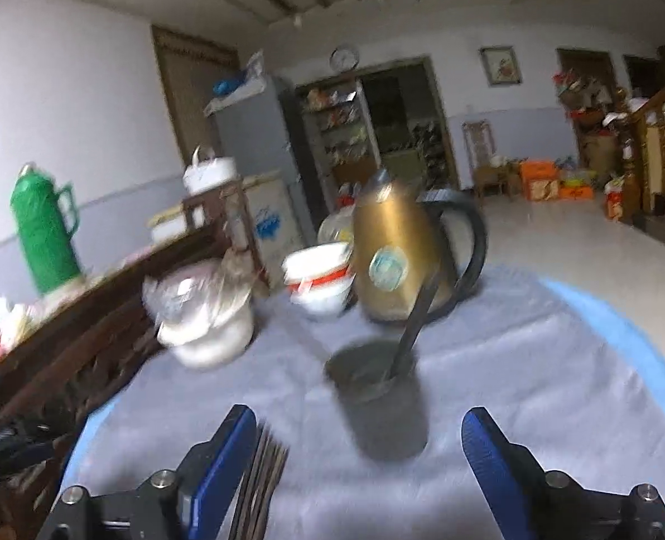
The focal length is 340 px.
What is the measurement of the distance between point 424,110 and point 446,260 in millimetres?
4472

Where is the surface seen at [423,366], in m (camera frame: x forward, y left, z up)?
(0.403, -0.113, -0.119)

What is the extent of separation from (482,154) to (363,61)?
194.9cm

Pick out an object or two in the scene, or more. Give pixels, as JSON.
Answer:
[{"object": "dark utensil handle", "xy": [414, 323]}, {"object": "red band", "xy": [318, 280]}]

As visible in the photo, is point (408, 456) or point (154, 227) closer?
point (408, 456)

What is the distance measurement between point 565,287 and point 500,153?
4180 mm

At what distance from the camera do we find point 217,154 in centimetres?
281.2

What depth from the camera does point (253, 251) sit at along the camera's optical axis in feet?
5.497

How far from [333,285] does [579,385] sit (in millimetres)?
392

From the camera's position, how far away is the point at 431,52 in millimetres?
3643

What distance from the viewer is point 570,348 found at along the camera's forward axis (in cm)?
33.5

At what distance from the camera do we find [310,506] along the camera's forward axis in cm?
25.2

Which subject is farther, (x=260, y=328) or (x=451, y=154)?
(x=451, y=154)

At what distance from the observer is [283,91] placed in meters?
2.806

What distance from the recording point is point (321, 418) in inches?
14.37

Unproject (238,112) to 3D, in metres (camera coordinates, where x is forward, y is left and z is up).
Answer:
(2.701, 0.822, 1.391)

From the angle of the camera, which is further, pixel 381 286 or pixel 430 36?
pixel 430 36

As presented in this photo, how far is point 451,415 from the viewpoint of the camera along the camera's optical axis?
311 mm
